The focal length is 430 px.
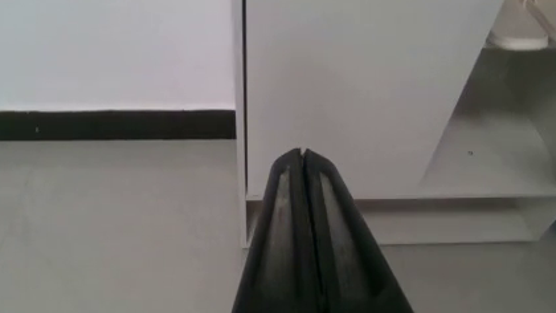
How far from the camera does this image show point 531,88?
60.7cm

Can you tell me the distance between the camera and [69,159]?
66.8cm

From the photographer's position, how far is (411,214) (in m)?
0.621

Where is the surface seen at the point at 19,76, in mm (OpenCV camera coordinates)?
(-374, -116, 613)

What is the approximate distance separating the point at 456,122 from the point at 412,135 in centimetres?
18.7

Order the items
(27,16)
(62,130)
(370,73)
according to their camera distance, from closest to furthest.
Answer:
(370,73), (27,16), (62,130)

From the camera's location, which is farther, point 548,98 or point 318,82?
point 548,98

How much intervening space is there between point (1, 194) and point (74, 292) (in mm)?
208

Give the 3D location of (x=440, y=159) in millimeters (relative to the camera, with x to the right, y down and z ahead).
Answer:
(208, 5, 558)

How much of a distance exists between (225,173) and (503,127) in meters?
0.403

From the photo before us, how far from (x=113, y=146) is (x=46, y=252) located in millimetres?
195

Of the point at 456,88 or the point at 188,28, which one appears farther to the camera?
the point at 188,28

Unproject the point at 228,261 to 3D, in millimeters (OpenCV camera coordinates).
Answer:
(-69, 144, 579)

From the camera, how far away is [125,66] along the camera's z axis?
615mm

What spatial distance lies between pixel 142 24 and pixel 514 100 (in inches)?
20.92

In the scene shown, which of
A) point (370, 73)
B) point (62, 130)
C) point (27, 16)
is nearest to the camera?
point (370, 73)

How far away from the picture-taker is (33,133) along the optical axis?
0.673 meters

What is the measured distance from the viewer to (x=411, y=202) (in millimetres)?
626

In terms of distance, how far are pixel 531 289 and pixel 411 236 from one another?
0.175 meters

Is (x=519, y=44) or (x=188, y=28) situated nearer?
(x=519, y=44)

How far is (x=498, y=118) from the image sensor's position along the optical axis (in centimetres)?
60.6

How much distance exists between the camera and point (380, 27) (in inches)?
13.93

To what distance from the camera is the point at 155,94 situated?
0.652 m
